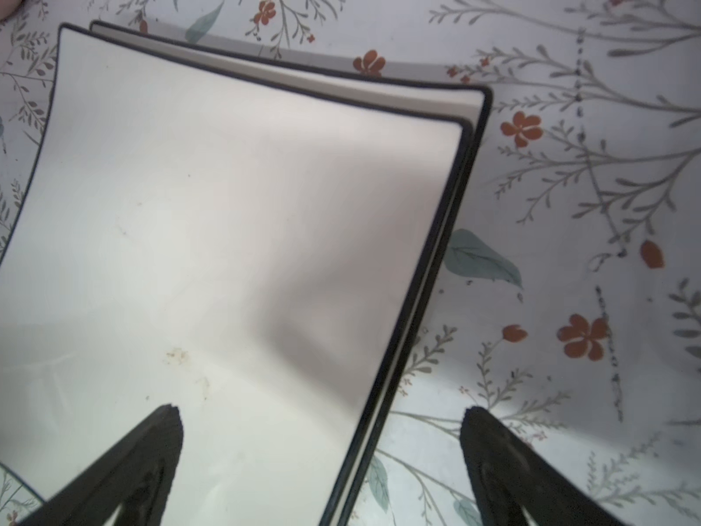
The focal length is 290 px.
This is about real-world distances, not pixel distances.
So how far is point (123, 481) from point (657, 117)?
Somewhere around 20.4 centimeters.

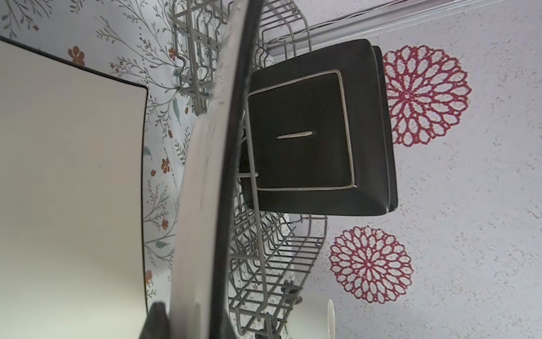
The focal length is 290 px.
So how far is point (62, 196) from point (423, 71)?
Somewhere around 77.2 centimeters.

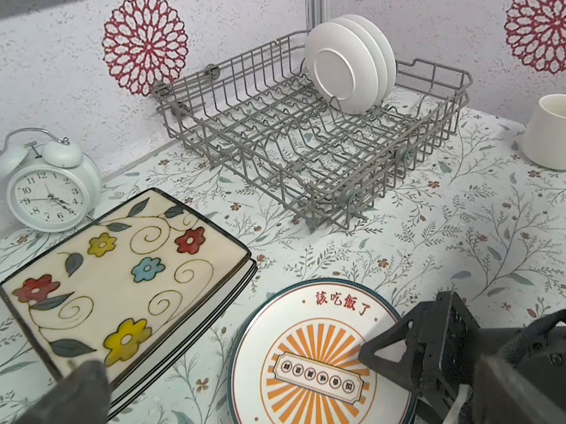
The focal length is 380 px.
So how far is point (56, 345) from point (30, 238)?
Somewhere around 26.4 centimeters.

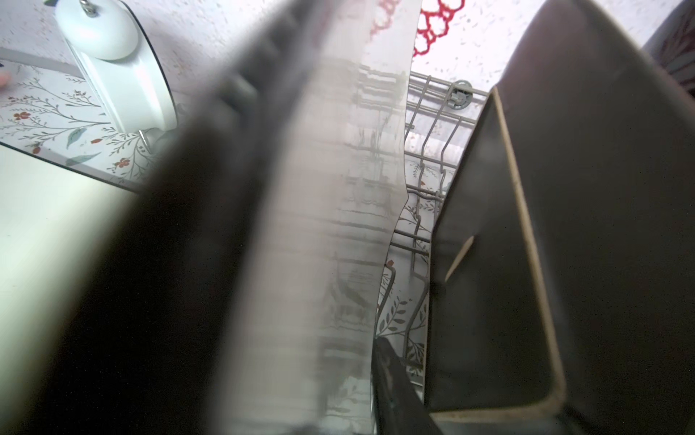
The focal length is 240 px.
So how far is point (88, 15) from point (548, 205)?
Somewhere around 32.2 centimeters.

